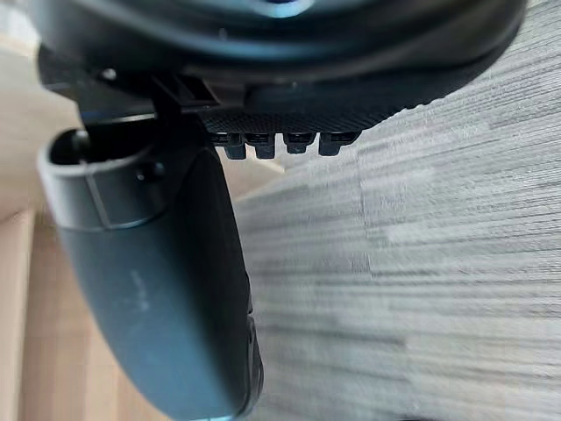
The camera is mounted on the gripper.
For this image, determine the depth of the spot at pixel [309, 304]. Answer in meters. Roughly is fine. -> 0.68 m, roughly.
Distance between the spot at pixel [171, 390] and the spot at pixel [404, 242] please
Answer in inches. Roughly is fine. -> roughly 23 in
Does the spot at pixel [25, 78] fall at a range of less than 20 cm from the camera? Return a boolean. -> False
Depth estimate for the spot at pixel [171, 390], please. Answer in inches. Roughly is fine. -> It's about 3 in away.
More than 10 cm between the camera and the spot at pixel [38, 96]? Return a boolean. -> True
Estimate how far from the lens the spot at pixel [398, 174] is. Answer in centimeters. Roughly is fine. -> Depth: 59 cm.
